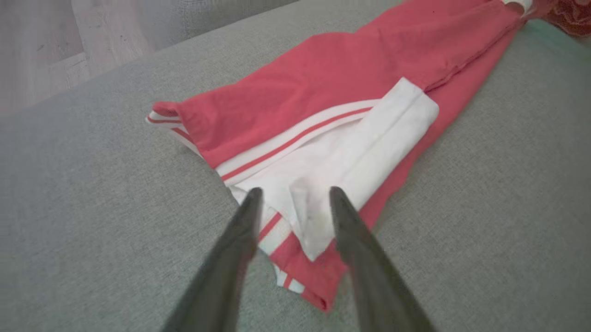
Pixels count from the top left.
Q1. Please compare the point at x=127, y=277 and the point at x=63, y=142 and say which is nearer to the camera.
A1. point at x=127, y=277

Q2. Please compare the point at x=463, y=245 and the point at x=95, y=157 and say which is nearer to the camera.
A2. point at x=463, y=245

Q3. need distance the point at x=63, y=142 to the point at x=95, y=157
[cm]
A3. 4.1

